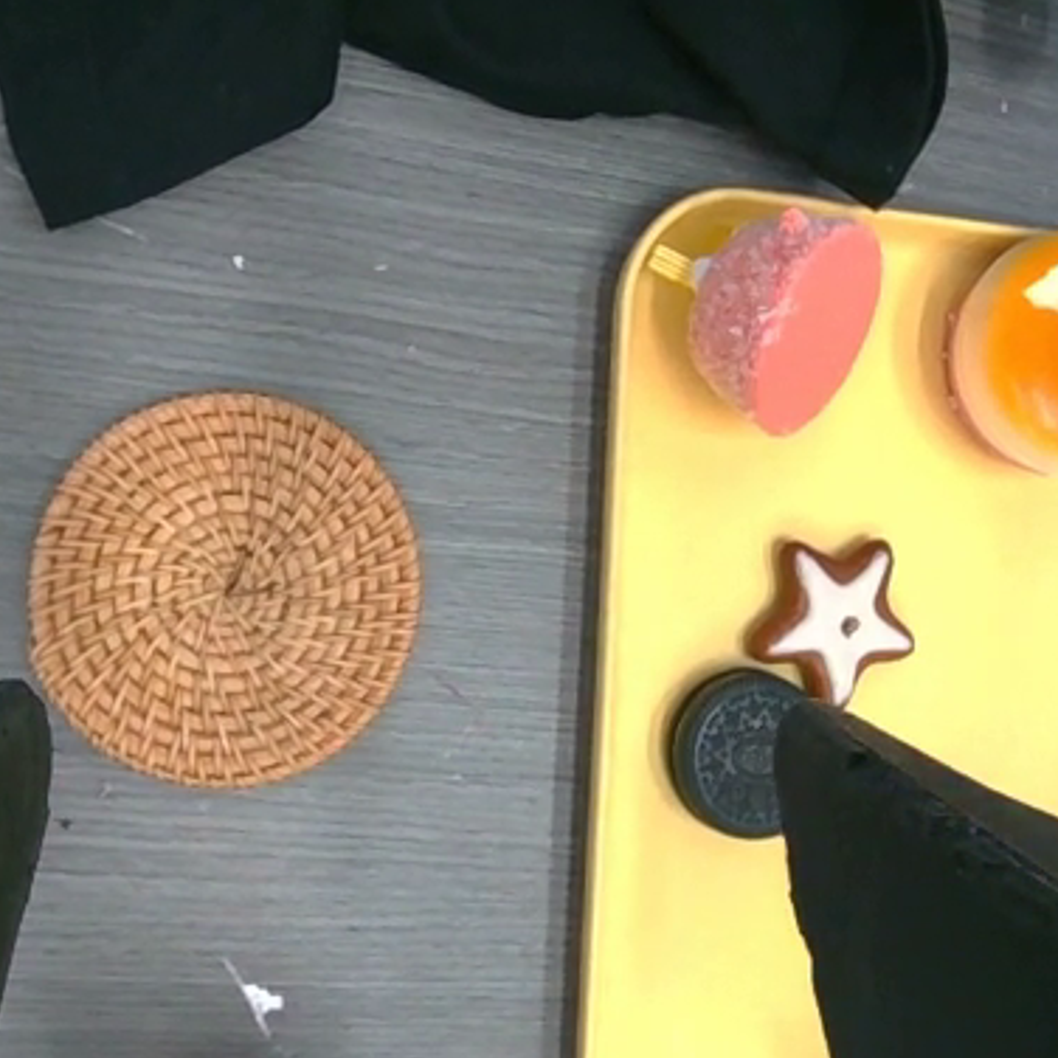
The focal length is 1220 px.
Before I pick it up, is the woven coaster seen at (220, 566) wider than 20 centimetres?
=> no
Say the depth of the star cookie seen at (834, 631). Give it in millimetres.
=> approximately 335 millimetres
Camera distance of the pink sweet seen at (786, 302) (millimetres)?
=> approximately 286 millimetres
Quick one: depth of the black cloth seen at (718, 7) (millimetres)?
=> approximately 298 millimetres
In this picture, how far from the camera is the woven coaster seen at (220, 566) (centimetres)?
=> approximately 30.0 centimetres
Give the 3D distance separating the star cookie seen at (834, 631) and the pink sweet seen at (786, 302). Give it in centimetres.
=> approximately 9.7 centimetres
